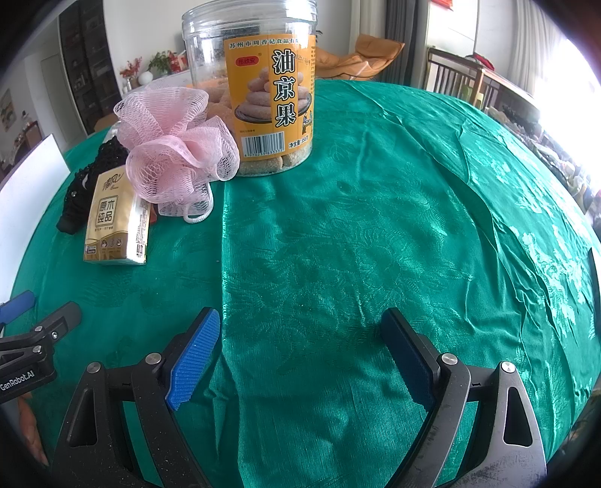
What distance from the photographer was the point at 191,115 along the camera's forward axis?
11.4cm

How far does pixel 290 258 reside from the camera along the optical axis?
0.137 m

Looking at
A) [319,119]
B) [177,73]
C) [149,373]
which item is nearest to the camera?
[149,373]

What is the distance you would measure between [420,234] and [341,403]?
0.121 m

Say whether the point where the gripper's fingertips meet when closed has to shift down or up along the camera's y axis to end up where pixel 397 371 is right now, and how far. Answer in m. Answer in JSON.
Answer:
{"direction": "down", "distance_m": 0.024}

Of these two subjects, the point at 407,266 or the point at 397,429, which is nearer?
the point at 397,429

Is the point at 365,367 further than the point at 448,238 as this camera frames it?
No

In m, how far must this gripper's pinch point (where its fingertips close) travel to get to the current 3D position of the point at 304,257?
0.032

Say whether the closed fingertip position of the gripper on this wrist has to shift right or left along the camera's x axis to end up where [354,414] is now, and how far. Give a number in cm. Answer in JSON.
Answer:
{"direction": "right", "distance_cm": 2.4}

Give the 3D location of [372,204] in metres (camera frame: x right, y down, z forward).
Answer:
(0.056, -0.033, 0.165)

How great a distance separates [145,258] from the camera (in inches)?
5.46

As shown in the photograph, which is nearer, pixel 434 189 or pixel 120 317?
pixel 120 317

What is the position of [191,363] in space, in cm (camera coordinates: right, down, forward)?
(-4.2, 4.5, 7.6)

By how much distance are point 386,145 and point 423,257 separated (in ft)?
0.491

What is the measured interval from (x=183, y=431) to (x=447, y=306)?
0.521 feet

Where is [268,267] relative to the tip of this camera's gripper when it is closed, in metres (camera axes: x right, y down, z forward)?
(-0.018, -0.025, 0.005)

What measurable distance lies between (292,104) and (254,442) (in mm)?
207

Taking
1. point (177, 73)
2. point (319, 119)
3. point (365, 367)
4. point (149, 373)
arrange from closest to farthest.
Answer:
point (149, 373)
point (365, 367)
point (319, 119)
point (177, 73)

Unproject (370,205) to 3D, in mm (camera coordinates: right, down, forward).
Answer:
(54, -32, 165)

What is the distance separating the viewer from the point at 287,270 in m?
0.132

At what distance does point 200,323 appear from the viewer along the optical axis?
0.302 feet

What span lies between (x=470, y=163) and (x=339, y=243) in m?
0.228

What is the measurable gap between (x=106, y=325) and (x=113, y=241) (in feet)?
0.187

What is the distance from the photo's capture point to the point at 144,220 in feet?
0.465

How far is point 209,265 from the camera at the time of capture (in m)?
0.135

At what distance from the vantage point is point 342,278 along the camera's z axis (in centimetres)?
12.8

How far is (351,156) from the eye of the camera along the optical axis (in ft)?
0.677
